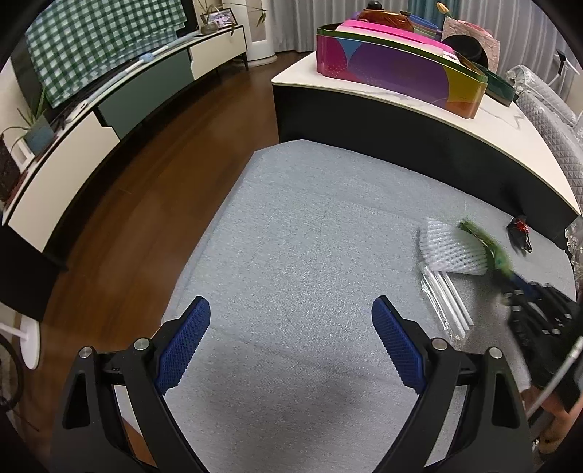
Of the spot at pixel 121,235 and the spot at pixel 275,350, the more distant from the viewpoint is the spot at pixel 121,235.
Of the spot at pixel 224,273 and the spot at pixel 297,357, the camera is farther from the spot at pixel 224,273.
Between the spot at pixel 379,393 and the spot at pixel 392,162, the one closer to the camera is the spot at pixel 379,393.
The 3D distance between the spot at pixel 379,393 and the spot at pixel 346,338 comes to 6.6 centimeters.
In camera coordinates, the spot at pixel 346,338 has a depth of 19.1 centimeters.
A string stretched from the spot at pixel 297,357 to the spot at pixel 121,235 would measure 82.4 centimeters.
